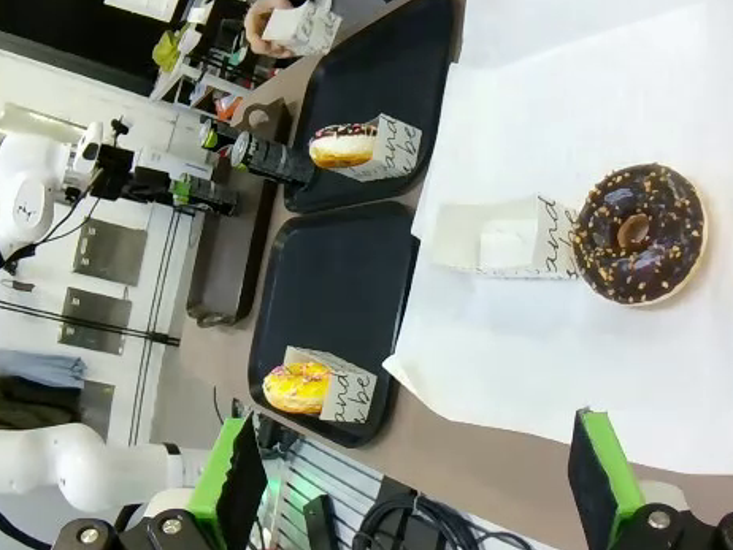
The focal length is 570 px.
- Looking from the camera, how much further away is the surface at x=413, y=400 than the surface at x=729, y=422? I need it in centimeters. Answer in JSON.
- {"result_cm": 25.2}
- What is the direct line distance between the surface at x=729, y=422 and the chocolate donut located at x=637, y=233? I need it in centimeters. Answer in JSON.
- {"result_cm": 13.1}
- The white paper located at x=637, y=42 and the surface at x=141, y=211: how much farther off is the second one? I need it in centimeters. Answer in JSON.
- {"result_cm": 354.6}
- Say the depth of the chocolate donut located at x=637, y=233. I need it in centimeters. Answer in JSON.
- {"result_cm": 33.2}
